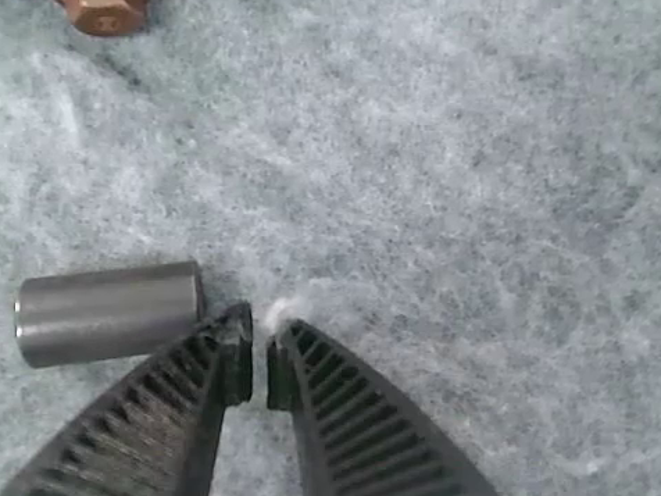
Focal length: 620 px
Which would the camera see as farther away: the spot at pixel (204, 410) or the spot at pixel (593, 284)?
The spot at pixel (593, 284).
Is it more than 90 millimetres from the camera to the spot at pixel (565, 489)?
Yep.
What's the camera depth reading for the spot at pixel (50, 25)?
140 millimetres.
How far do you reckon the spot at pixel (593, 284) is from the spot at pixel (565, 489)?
47 millimetres.
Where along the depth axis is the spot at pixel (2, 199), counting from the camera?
137 millimetres.
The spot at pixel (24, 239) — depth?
137 millimetres.
